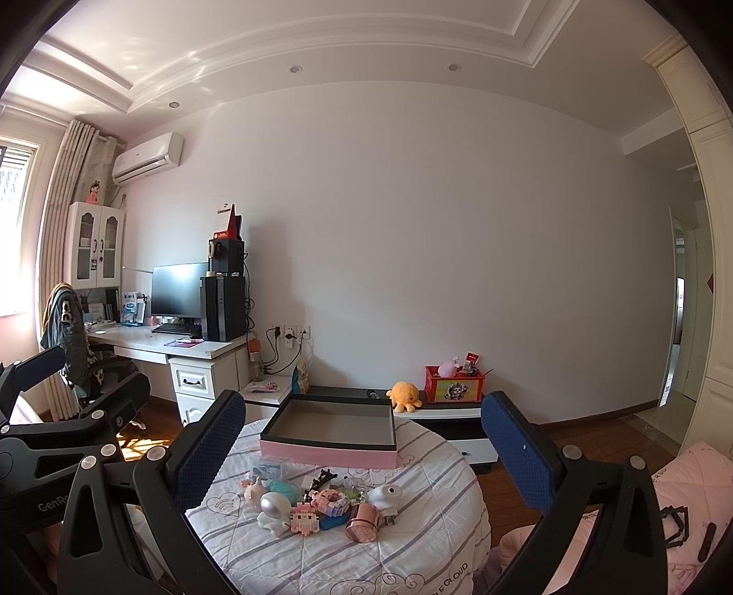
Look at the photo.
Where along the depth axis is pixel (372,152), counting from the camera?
162.4 cm, roughly.
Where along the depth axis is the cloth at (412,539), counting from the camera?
31.1 cm, roughly.
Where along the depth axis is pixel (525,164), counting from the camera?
154.8 cm, roughly.
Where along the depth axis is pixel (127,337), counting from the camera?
141.3 cm, roughly.
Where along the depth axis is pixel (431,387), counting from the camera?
151.5 cm, roughly.
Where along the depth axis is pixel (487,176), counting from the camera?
158.5 cm, roughly.
